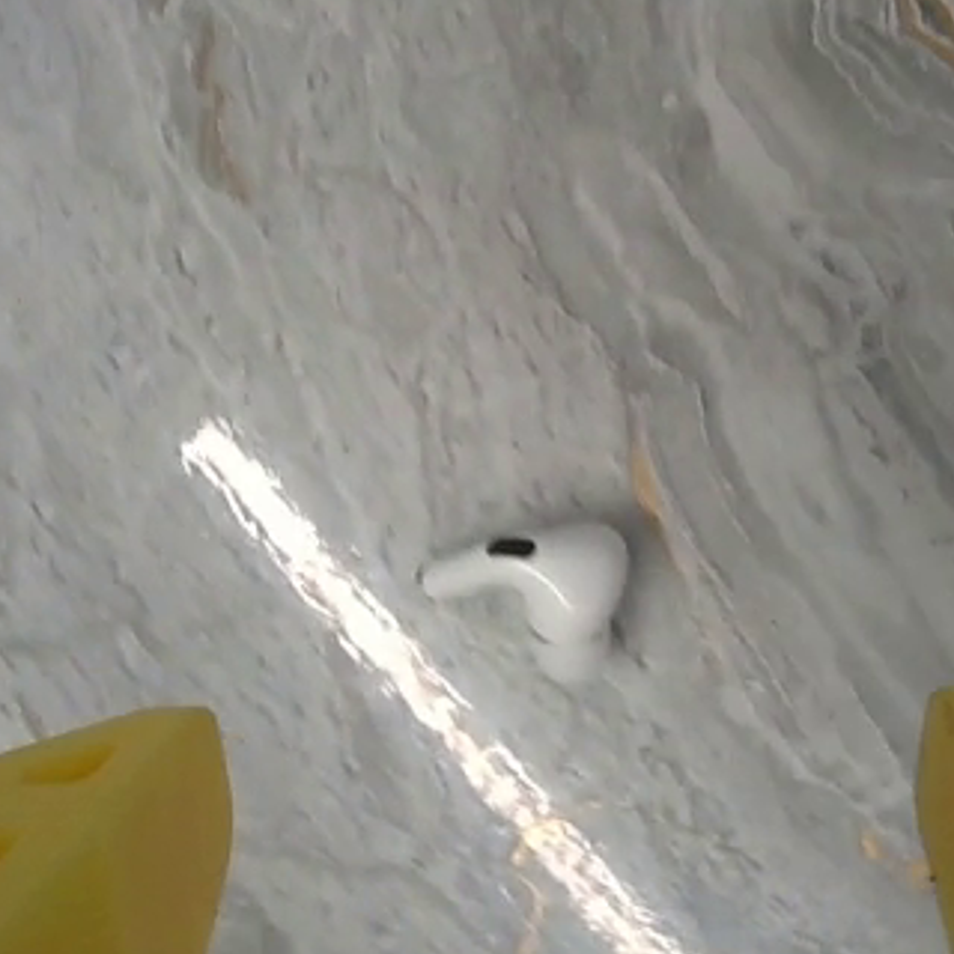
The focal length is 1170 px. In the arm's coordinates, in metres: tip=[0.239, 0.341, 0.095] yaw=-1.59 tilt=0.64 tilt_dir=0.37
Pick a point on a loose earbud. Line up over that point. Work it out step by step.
Loose earbud: at (550, 579)
Where the gripper would land: (719, 618)
Error right in the picture ≈ -0.022 m
Error up in the picture ≈ 0.007 m
Picture right, in the arm's axes = (cos(yaw), sin(yaw)) = (cos(-1.59), sin(-1.59)) = (-0.019, -1.000)
Picture up, in the arm's axes = (-sin(yaw), cos(yaw)) = (1.000, -0.019)
Move = error right · picture right + error up · picture up = -0.022 · (-0.019, -1.000) + 0.007 · (1.000, -0.019) = (0.007, 0.022) m
Target = tip + move = (0.239, 0.341) + (0.007, 0.022) = (0.246, 0.363) m
Distance to move = √(0.007² + 0.022²) = 0.023 m
Lined up to begin with (within 0.02 m)? 0.023 ≥ 0.02, so no
